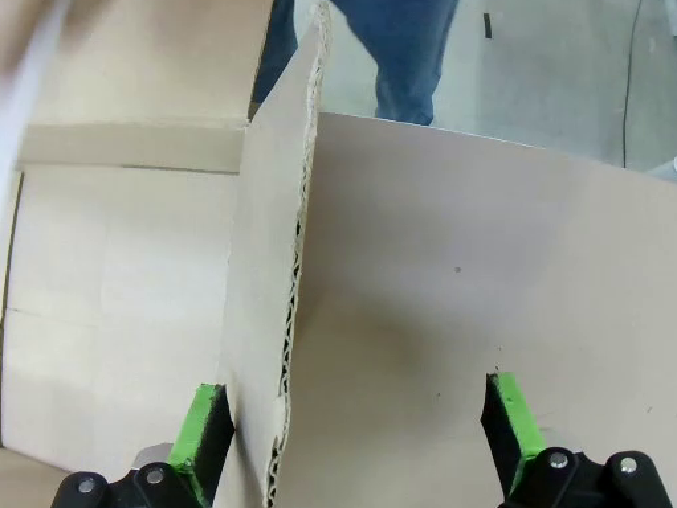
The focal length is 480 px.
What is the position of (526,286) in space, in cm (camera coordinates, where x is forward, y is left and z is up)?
(31.0, -12.8, -2.2)

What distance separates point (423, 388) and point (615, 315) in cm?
15.0

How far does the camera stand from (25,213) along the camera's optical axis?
33.1 cm

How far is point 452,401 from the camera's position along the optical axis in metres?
0.30

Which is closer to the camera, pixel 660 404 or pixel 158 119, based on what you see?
pixel 158 119

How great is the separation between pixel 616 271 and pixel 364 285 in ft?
0.60

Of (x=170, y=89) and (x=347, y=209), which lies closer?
(x=170, y=89)

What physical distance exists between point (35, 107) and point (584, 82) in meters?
1.34

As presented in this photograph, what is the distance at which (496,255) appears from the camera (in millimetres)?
313

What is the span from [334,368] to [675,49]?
5.077 feet

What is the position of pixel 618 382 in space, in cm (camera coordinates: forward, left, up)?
(29.9, -20.3, -9.3)

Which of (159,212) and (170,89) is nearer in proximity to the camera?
(170,89)

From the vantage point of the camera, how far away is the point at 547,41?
46.88 inches

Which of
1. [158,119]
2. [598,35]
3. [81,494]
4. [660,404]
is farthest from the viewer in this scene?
[598,35]

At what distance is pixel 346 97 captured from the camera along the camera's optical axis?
3.859ft

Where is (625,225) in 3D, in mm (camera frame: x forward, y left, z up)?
(310, -211, 21)

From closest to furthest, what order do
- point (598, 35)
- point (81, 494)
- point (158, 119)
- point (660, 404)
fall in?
1. point (81, 494)
2. point (158, 119)
3. point (660, 404)
4. point (598, 35)

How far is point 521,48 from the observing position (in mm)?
1193

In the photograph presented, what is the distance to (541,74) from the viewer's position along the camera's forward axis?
118.0 centimetres

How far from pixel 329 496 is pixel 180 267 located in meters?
0.19

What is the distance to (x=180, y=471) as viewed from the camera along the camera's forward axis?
96 mm

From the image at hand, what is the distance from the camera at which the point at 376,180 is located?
0.32 meters

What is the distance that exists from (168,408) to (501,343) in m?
0.23
